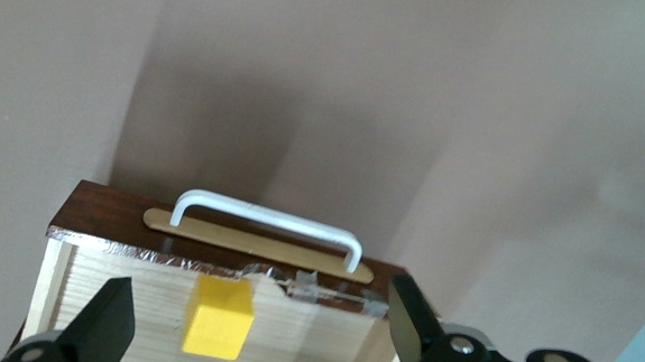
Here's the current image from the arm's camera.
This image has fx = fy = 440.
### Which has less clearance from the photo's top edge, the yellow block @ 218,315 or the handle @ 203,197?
the handle

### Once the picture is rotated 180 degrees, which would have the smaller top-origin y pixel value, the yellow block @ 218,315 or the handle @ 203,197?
the yellow block

